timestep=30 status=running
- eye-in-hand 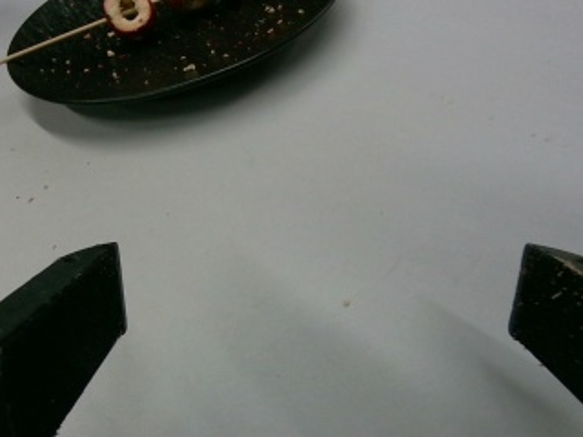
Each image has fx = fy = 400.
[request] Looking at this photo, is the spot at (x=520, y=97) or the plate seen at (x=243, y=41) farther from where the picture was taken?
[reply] the plate seen at (x=243, y=41)
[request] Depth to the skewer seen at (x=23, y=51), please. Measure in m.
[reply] about 0.228m
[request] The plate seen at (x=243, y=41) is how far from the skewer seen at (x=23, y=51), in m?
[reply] about 0.133m
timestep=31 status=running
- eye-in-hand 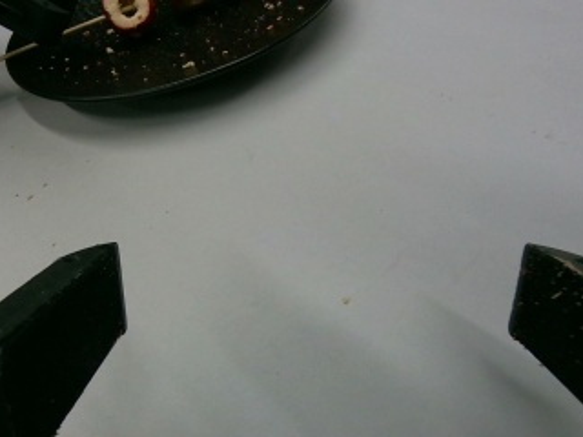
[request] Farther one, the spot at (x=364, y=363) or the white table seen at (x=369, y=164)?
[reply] the white table seen at (x=369, y=164)
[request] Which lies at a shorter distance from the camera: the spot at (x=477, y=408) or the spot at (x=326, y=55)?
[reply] the spot at (x=477, y=408)
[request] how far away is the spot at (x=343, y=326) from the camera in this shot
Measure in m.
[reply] about 0.121m
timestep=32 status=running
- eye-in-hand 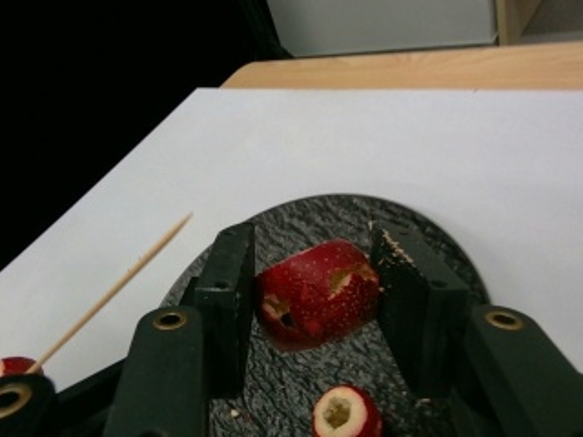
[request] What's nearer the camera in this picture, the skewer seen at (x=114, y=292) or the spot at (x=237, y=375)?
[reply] the spot at (x=237, y=375)
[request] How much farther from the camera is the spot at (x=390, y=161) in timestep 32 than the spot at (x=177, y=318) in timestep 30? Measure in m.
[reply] 0.181m
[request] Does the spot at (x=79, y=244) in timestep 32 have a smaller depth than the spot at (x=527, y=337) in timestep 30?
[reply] no
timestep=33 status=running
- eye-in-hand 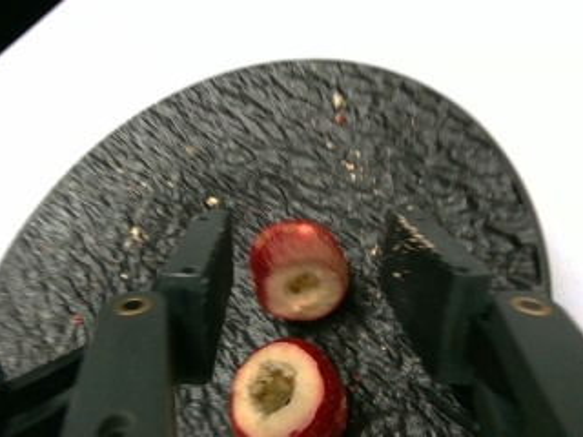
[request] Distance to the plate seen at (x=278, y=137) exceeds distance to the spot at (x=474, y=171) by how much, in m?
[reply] about 0.048m
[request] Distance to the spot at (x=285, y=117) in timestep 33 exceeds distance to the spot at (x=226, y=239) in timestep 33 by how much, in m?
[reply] about 0.086m
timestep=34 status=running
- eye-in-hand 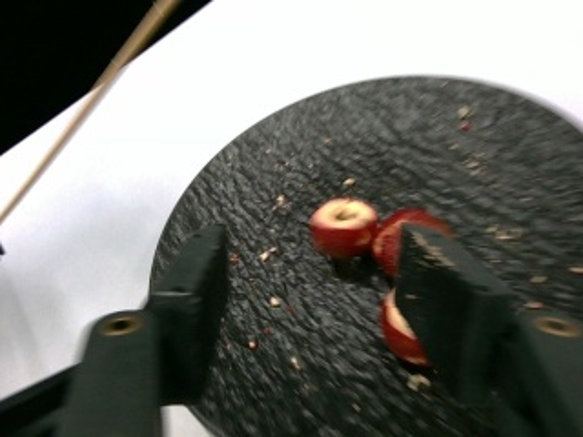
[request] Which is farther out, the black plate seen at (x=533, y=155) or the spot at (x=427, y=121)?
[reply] the spot at (x=427, y=121)
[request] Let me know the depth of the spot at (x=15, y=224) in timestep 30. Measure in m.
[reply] about 0.173m
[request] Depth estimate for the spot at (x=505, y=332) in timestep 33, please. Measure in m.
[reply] about 0.062m
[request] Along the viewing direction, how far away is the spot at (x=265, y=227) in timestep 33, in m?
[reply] about 0.153m
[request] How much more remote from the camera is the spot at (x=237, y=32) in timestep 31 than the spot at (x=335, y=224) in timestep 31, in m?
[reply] about 0.079m
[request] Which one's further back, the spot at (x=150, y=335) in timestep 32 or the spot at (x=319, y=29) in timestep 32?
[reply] the spot at (x=319, y=29) in timestep 32
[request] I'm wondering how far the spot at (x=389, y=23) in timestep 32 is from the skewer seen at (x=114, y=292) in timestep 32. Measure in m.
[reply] about 1.365m
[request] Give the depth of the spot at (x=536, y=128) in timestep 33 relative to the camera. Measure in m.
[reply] about 0.152m
